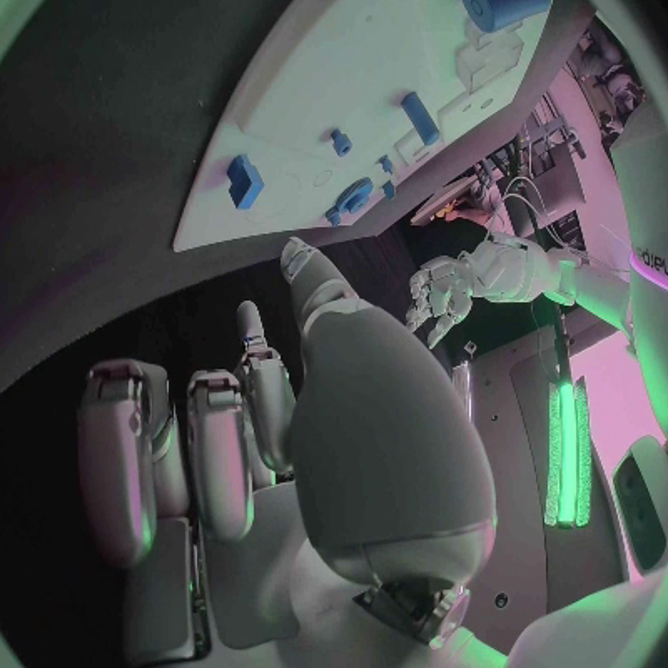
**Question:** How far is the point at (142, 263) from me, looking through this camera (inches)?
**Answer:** Approx. 5.7 in

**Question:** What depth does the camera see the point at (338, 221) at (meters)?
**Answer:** Approx. 0.330 m

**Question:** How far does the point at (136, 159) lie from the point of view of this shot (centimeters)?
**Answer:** Approx. 7.8 cm

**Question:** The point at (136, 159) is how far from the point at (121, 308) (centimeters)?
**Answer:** Approx. 15.0 cm

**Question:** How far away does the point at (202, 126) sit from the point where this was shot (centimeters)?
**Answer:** Approx. 9.5 cm

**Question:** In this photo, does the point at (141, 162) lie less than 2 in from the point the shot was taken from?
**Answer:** No

